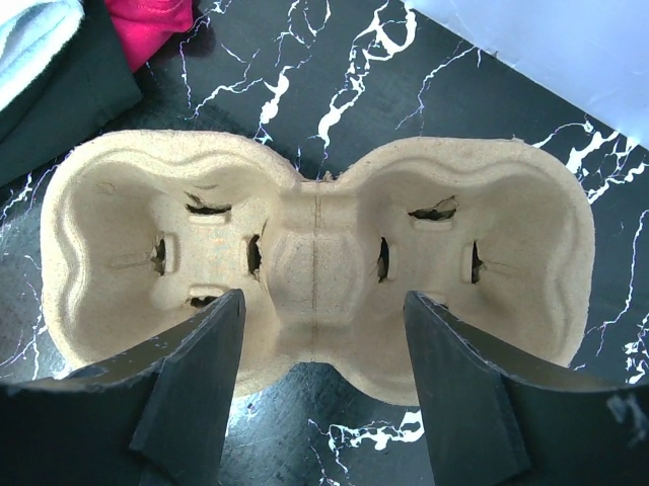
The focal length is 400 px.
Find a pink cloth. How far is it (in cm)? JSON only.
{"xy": [152, 20], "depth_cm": 20.2}
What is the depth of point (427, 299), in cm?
13.3
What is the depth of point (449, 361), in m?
0.10
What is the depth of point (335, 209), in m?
0.15
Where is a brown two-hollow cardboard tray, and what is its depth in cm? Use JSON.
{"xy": [316, 258], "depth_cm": 15.2}
